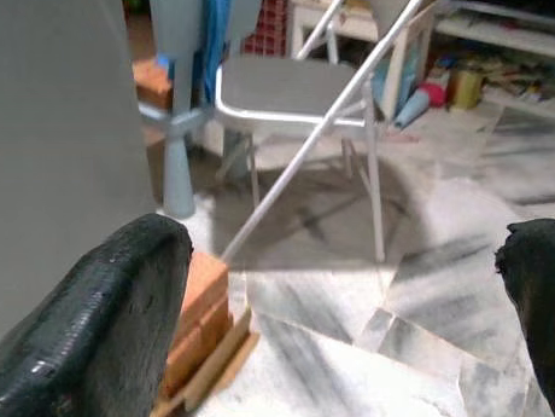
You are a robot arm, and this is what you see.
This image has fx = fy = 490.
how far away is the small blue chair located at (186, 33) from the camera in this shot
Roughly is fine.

I'd say 1.13 metres.

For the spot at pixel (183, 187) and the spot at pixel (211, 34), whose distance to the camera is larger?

The spot at pixel (183, 187) is the more distant one.

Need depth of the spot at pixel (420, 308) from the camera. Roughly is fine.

Its depth is about 1.14 metres.

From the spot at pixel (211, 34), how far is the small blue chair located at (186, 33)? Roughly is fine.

About 0.06 metres.

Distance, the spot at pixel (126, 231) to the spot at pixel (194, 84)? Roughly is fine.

That's roughly 1.22 metres.

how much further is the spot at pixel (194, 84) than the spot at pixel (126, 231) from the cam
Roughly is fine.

The gap is 1.17 metres.

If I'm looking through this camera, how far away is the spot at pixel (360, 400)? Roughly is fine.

Roughly 0.94 metres from the viewpoint.

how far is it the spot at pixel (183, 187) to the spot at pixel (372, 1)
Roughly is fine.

I'd say 0.68 metres.

